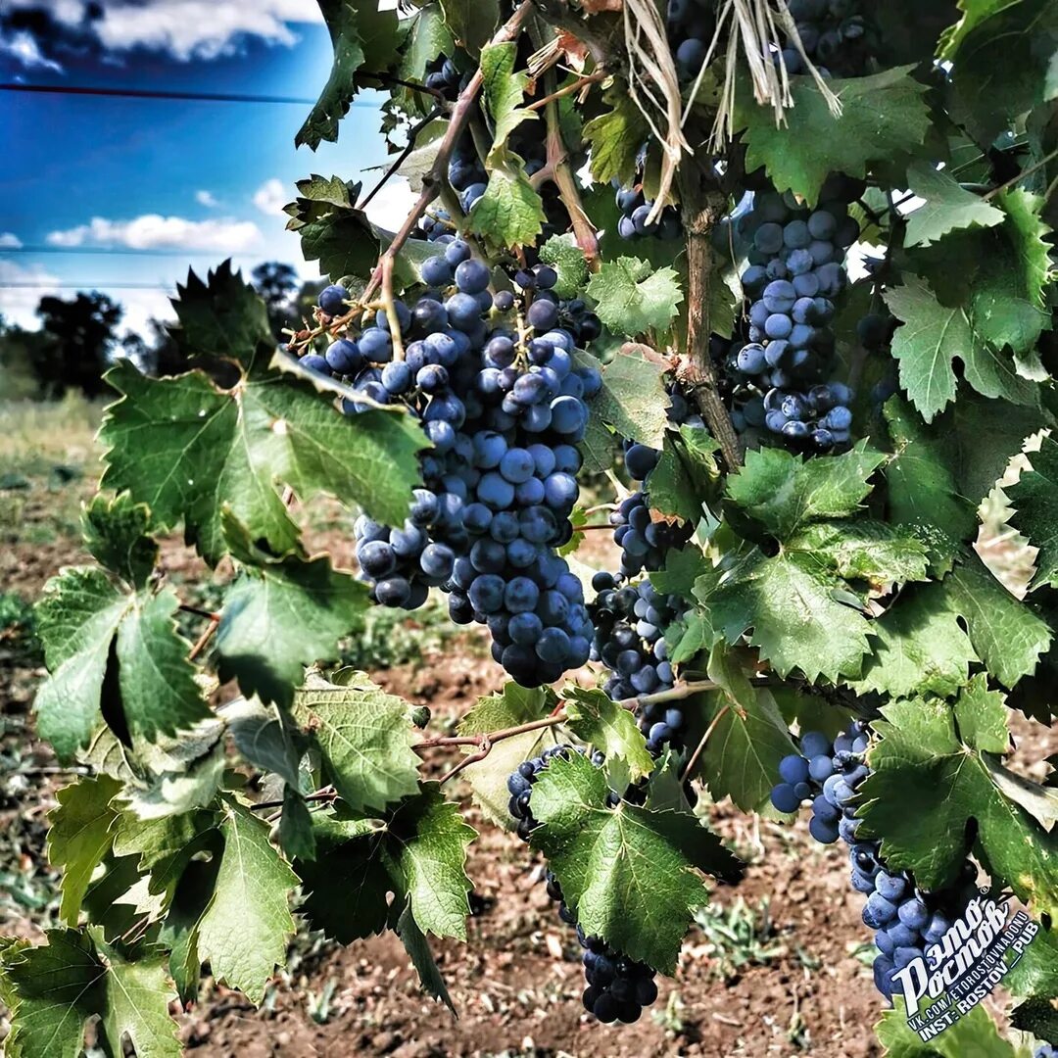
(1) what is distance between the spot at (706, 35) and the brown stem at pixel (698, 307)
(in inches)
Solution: 5.1
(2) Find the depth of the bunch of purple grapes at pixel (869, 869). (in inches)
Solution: 30.5
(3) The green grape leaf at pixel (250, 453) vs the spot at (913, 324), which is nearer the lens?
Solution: green grape leaf at pixel (250, 453)
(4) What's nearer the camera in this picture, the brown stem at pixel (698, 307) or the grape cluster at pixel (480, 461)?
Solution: grape cluster
